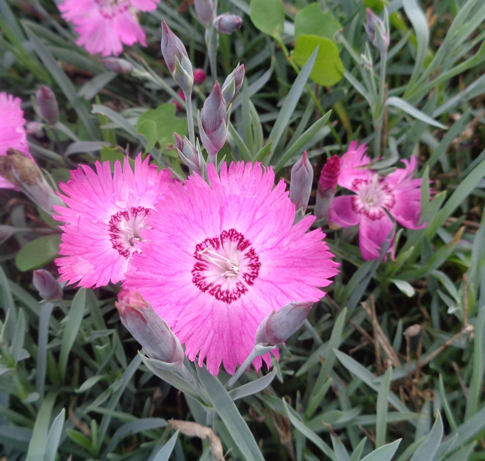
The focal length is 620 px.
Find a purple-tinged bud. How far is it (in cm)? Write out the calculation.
Position in the image: (213, 123)
Edges: (212, 162), (217, 82)
Size in the image = √((217 − 212)² + (162 − 82)²) = 80 px
True size ≈ 1.5 cm
Depth = focal length × true size ÷ size in the image = 620 × 1.5 ÷ 80 = 11.6 cm
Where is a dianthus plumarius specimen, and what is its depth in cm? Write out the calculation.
Position in the image: (226, 260)
Edges: (174, 332), (283, 182)
Size in the image = √((283 − 174)² + (332 − 182)²) = 185 px
True size ≈ 3.3 cm
Depth = focal length × true size ÷ size in the image = 620 × 3.3 ÷ 185 = 11.1 cm
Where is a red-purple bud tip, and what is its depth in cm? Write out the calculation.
Position in the image: (148, 328)
Edges: (118, 293), (180, 364)
Size in the image = √((180 − 118)² + (364 − 293)²) = 94 px
True size ≈ 1.4 cm
Depth = focal length × true size ÷ size in the image = 620 × 1.4 ÷ 94 = 9.2 cm
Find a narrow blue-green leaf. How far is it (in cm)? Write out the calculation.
Position in the image: (291, 102)
Edges: (270, 158), (316, 48)
Size in the image = √((316 − 270)² + (158 − 48)²) = 119 px
True size ≈ 2.8 cm
Depth = focal length × true size ÷ size in the image = 620 × 2.8 ÷ 119 = 14.6 cm
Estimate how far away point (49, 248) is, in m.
0.149
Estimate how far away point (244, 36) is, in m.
0.181
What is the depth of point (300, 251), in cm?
10.8
